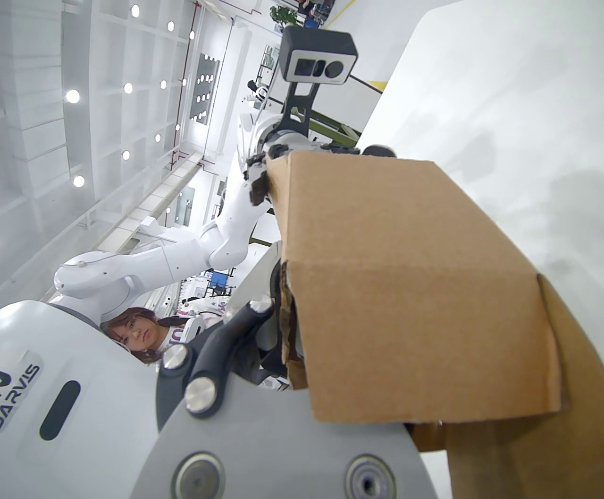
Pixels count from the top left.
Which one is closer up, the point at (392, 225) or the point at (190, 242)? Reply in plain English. The point at (392, 225), it seems.
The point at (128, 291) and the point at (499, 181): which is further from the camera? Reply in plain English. the point at (128, 291)
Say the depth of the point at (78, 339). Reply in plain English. The camera is 30.2 cm from the point at (78, 339).
